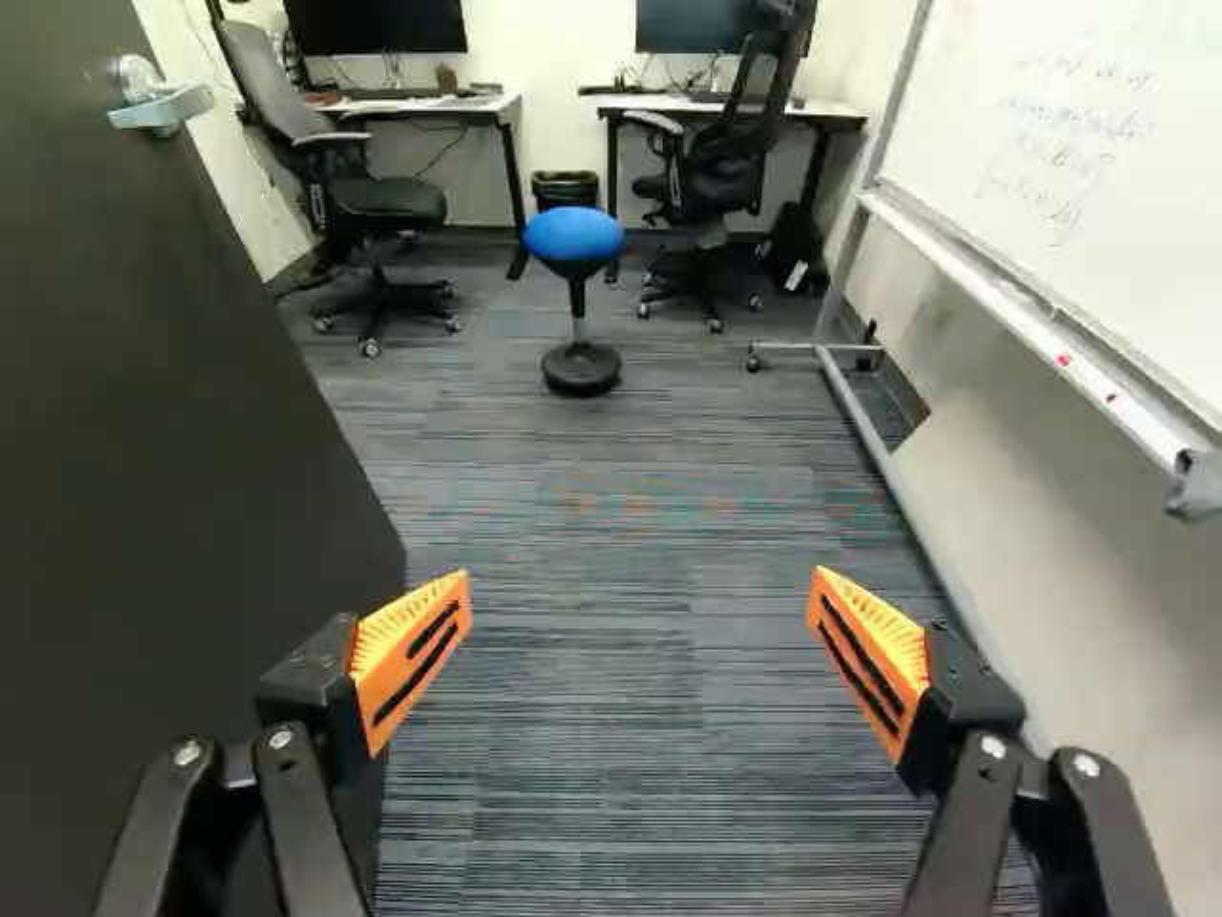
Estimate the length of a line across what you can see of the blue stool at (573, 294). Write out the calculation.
Actual span ≈ 62.1 cm
Edges: (573, 207), (573, 394)
Span in pixels = 394 − 207 = 187 px
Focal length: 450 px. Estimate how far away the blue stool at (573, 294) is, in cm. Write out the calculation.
Distance = focal length × actual span ÷ span in pixels = 450 × 62.1 ÷ 187 = 149.4 cm
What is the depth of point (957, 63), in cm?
107.1
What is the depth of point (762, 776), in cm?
92.0
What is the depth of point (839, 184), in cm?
234.1
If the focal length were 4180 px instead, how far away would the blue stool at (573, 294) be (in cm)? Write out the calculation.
Distance = focal length × actual span ÷ span in pixels = 4180 × 62.1 ÷ 187 = 1388.1 cm
